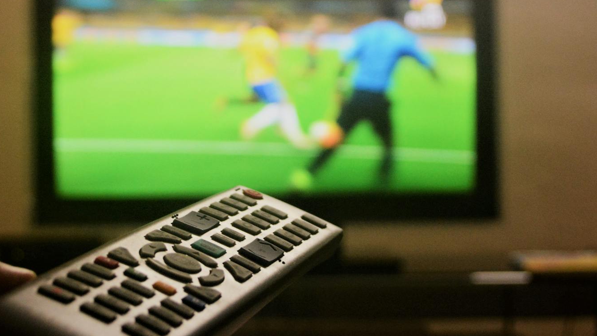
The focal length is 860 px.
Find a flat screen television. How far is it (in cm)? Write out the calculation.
Position in the image: (265, 76)
Endpoints: (36, 73), (492, 76)
Apparent span = sqrt((492 - 36)^2 + (76 - 73)^2) = 456 px
Real span ≈ 105.2 cm
Depth = focal length * real span / apparent span = 860 * 105.2 / 456 = 198.4 cm
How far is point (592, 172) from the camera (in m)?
2.075
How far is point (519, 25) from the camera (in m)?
2.063
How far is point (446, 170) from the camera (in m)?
1.997
